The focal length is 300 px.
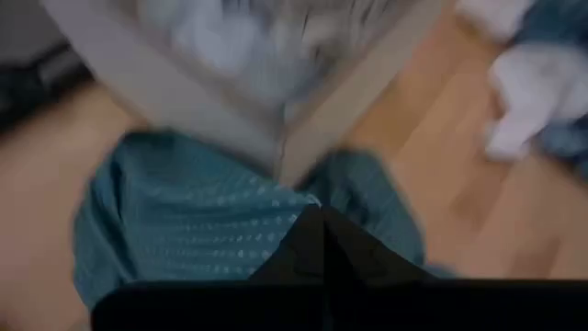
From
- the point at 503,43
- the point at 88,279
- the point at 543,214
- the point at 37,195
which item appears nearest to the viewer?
the point at 88,279

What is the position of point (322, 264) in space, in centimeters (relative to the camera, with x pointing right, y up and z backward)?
(0.6, -2.1, -6.6)

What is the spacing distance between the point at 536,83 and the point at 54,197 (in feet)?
2.020

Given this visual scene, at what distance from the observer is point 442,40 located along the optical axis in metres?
0.457

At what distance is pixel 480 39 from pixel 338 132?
338 mm

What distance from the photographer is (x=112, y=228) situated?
0.238 meters

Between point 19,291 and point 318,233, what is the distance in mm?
328

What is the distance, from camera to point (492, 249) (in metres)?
0.339

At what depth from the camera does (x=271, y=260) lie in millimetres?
67

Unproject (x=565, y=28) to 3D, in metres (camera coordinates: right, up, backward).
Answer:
(0.410, 0.213, -0.449)

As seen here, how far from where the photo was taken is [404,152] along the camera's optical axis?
37.2 centimetres

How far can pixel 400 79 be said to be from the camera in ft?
1.363

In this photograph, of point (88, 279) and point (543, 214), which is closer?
point (88, 279)

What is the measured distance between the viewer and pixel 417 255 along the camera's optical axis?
0.977 ft

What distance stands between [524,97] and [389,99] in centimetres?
19.2

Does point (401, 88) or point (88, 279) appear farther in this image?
point (401, 88)

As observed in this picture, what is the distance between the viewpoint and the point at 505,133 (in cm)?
38.8
